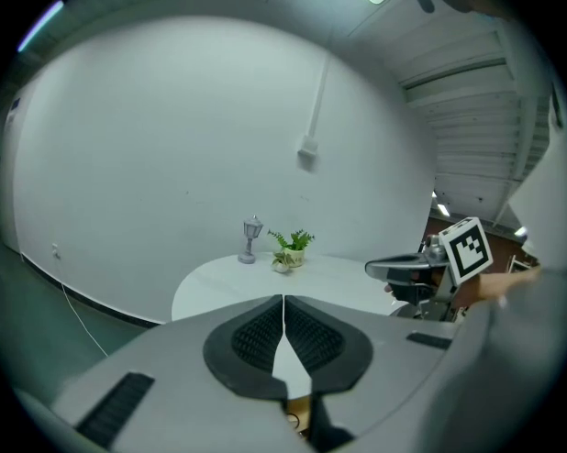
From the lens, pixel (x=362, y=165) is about 826 mm away.
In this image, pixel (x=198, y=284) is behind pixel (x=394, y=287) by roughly 153 mm.
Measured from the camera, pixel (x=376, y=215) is 966 mm away.
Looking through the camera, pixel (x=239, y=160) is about 615 mm away.
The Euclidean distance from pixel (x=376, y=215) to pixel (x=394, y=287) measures 958 mm.
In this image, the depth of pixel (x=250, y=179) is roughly 648 mm.
